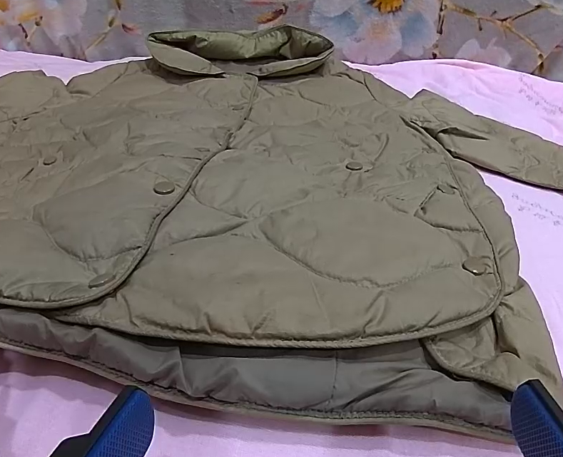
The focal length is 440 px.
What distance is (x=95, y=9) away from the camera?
678mm

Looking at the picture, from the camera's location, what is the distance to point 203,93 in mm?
524

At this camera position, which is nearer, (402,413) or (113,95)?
(402,413)

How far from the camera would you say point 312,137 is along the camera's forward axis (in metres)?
0.380

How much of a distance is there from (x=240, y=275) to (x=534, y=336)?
0.467ft

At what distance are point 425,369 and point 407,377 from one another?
0.010 meters

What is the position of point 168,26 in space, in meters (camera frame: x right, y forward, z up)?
(-0.206, 0.703, 0.356)

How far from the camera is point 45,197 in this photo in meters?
0.284

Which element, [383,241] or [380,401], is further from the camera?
[383,241]

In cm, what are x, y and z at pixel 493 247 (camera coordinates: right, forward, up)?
(12.4, 23.9, -1.0)

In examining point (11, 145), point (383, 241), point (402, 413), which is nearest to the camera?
point (402, 413)

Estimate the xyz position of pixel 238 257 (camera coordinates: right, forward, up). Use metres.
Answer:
(-0.021, 0.211, -0.013)

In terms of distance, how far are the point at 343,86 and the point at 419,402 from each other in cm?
45.8

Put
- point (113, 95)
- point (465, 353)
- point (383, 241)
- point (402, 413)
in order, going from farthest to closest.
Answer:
1. point (113, 95)
2. point (383, 241)
3. point (465, 353)
4. point (402, 413)

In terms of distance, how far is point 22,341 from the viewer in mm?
165

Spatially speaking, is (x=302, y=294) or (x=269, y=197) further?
(x=269, y=197)

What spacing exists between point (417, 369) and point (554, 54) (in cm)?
77.0

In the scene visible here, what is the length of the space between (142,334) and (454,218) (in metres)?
0.196

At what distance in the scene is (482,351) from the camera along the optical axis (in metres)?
0.182

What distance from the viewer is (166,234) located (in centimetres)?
22.4

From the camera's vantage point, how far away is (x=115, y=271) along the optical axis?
0.196m

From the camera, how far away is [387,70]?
0.708 meters

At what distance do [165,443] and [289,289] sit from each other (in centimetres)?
8.4
